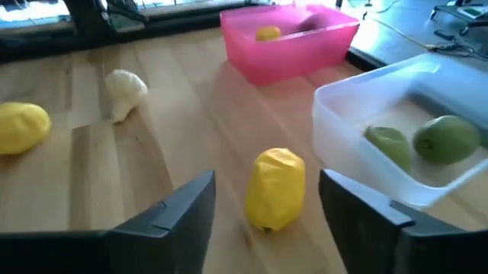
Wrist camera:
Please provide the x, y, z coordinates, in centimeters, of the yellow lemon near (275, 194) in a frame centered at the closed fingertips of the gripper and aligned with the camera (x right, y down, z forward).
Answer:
0.9, 2.3, 7.0
